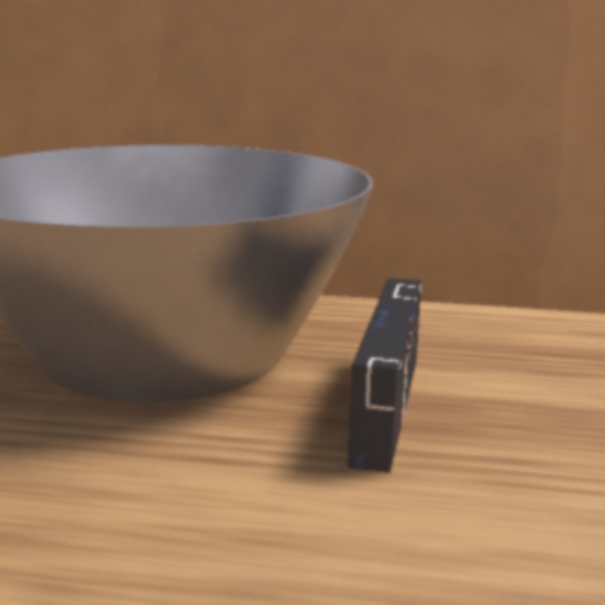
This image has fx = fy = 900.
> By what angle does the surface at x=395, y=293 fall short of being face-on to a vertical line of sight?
approx. 0°
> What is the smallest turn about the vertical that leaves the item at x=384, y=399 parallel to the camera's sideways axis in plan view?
approx. 78°
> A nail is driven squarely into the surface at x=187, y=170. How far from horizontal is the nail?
approx. 20°
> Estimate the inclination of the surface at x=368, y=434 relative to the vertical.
approx. 0°
